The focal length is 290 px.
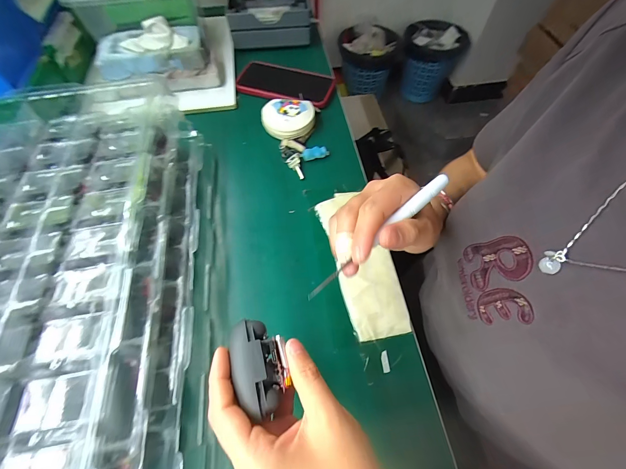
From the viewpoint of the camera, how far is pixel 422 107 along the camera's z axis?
1357mm

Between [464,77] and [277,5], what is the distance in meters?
1.045

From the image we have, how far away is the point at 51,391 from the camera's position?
8.12 inches

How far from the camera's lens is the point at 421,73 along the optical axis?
4.098 feet

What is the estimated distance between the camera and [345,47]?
1.169m

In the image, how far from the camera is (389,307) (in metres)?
0.318

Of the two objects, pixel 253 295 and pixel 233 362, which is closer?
pixel 233 362

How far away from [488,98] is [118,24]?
1419 millimetres

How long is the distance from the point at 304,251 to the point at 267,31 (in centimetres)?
45.2

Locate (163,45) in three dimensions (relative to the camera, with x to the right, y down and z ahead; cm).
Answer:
(-24.1, -30.5, 46.3)

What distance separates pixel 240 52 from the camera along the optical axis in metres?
0.575

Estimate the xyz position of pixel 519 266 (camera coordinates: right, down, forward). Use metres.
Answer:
(0.152, 0.024, 0.212)

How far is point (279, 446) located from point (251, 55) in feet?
2.110

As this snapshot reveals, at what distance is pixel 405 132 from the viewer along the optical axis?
4.645 feet

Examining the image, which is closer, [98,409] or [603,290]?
[603,290]

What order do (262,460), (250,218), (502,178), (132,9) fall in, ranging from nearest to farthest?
(262,460) < (502,178) < (250,218) < (132,9)

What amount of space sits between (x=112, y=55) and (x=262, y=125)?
25.0cm

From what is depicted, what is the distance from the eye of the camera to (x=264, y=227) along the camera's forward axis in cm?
37.6

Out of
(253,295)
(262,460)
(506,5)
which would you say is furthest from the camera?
(506,5)

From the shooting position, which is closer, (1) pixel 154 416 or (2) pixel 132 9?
(1) pixel 154 416

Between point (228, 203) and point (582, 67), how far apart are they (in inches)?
14.72

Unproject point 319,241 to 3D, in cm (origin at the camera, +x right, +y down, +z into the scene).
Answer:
(0.8, 0.9, 36.1)

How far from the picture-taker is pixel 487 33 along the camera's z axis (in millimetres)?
1145
